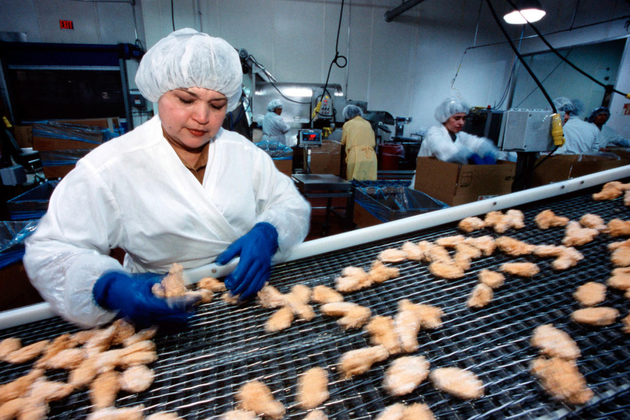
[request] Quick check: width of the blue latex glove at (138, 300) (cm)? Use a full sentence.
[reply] For the blue latex glove at (138, 300), the width is 9.9 cm.
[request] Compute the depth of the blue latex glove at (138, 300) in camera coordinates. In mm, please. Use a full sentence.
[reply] The range from the camera to the blue latex glove at (138, 300) is 736 mm.
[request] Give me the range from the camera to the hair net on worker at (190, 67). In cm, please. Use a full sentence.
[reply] The hair net on worker at (190, 67) has a depth from the camera of 95.9 cm.
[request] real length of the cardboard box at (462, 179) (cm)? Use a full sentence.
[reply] The longest side of the cardboard box at (462, 179) is approximately 50.7 cm.
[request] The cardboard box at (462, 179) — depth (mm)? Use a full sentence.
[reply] The distance between the lens and the cardboard box at (462, 179) is 1920 mm.
